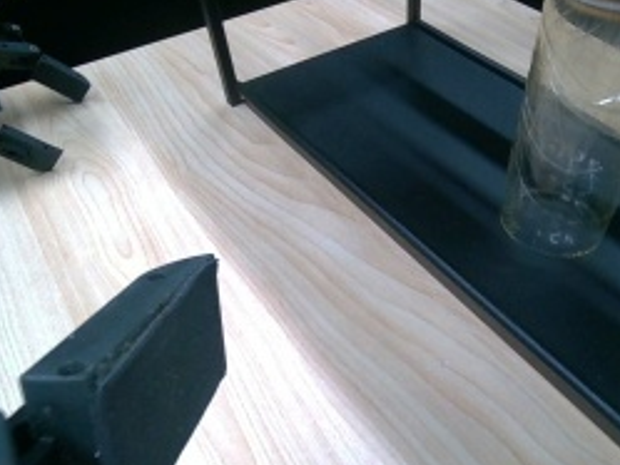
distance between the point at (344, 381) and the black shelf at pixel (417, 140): 19 cm
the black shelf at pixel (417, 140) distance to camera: 40 cm
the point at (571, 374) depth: 24 cm
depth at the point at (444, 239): 32 cm
